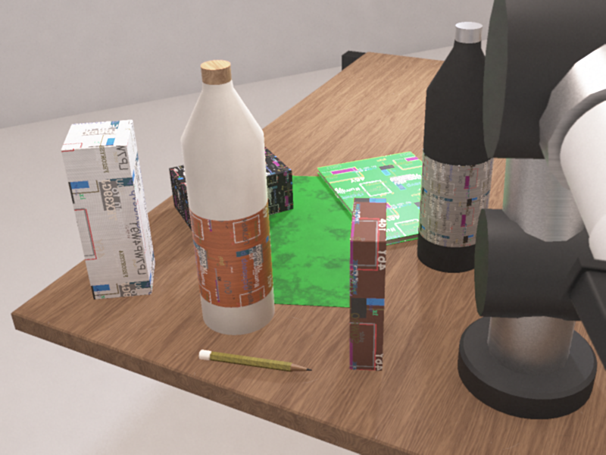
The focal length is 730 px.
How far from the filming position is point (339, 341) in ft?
2.756

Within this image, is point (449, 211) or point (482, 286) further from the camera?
point (449, 211)

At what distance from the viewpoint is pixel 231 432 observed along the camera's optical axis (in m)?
1.948

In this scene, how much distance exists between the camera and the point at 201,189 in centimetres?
76.3

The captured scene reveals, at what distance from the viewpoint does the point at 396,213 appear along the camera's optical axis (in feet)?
3.513

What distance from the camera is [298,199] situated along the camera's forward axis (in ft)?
3.735

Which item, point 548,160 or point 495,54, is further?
point 495,54

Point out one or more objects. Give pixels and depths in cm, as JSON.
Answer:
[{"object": "pencil", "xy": [251, 361], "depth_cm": 80.2}, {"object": "bottle", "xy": [454, 158], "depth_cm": 87.0}, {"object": "box", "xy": [367, 283], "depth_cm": 73.7}]

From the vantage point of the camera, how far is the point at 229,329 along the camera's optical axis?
0.851m

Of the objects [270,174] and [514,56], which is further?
[270,174]

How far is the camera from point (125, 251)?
2.936ft

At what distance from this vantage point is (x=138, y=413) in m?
2.018

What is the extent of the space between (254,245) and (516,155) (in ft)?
1.322

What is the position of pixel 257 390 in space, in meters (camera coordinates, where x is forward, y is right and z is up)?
(0.774, -0.049, -0.174)

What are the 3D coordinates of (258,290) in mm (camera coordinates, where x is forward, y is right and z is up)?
(836, -51, -73)

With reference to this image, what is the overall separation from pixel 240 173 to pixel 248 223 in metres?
0.061

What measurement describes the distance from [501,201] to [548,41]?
72.4 centimetres

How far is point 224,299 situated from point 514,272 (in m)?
0.330
